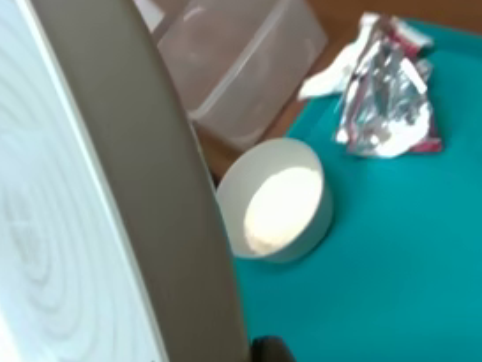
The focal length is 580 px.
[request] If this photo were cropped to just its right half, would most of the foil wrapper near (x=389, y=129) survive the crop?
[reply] yes
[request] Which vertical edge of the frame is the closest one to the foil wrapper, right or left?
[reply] right
